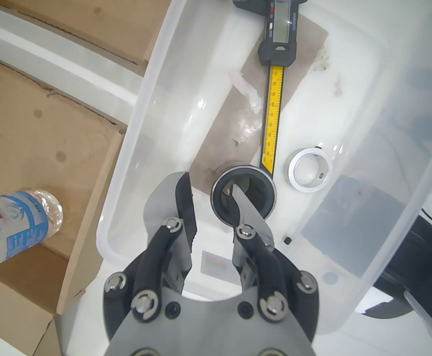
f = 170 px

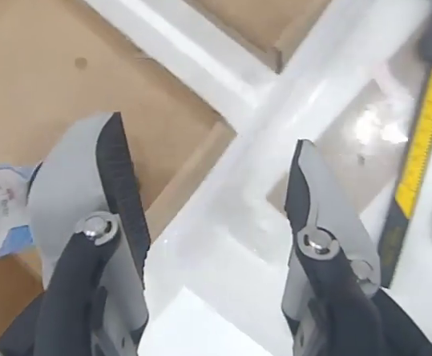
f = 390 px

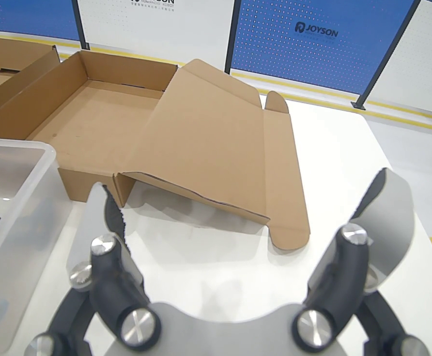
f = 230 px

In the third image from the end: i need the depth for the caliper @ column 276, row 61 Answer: 0.170 m
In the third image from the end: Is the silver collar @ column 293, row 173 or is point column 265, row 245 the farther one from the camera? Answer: The silver collar @ column 293, row 173
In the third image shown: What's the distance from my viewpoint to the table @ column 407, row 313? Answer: 0.265 m
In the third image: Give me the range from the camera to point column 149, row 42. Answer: 2.317 m
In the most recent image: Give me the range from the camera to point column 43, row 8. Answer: 2.180 m
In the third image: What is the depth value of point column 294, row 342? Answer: 0.054 m
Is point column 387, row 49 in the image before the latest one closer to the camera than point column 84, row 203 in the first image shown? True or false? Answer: False
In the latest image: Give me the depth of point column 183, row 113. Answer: 0.389 m
